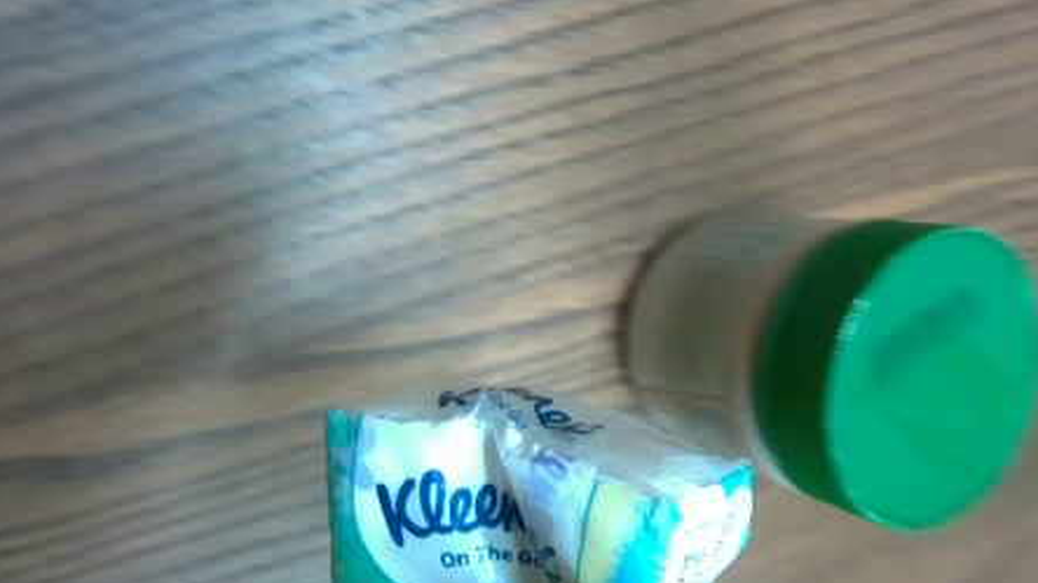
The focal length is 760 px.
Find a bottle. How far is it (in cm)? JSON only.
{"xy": [837, 338], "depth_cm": 14.6}
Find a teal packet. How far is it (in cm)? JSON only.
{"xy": [521, 502], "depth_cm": 9.3}
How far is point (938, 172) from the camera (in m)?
0.26
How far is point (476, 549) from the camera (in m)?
0.10
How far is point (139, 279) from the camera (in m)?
0.16
